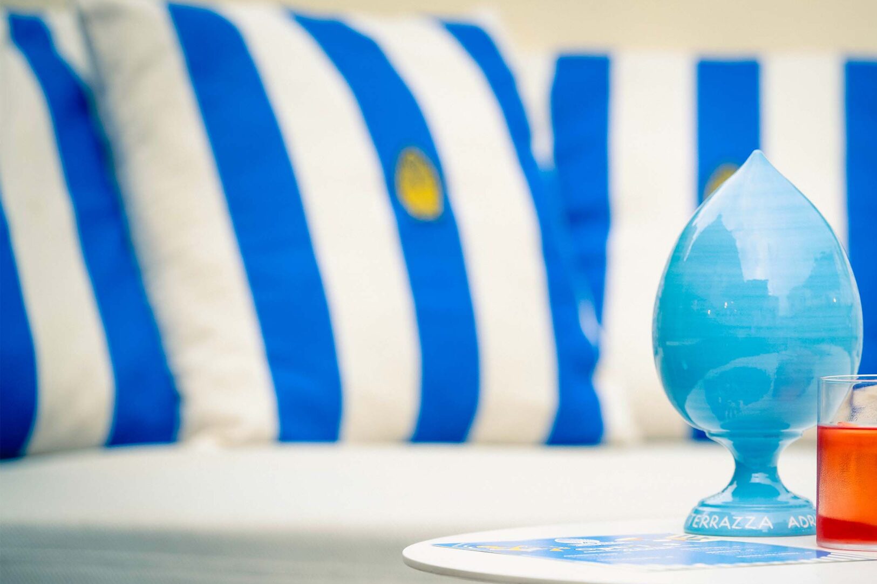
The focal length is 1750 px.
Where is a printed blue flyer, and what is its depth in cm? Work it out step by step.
Location: (660, 550)
Edges: (438, 543), (872, 560)
Span in pixels = √((872 − 438)² + (560 − 543)²) = 434 px
True span ≈ 23.2 cm
Distance from the camera = focal length × true span ÷ span in pixels = 1750 × 23.2 ÷ 434 = 93.5 cm
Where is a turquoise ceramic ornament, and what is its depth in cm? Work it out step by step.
Location: (755, 339)
Edges: (748, 534), (758, 150)
Span in pixels = √((758 − 748)² + (534 − 150)²) = 384 px
True span ≈ 22.0 cm
Distance from the camera = focal length × true span ÷ span in pixels = 1750 × 22.0 ÷ 384 = 100.3 cm
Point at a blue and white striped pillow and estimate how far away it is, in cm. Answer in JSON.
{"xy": [706, 135], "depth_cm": 204.9}
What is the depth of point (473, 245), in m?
1.837
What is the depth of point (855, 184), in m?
2.031
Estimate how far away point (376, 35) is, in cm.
192.3
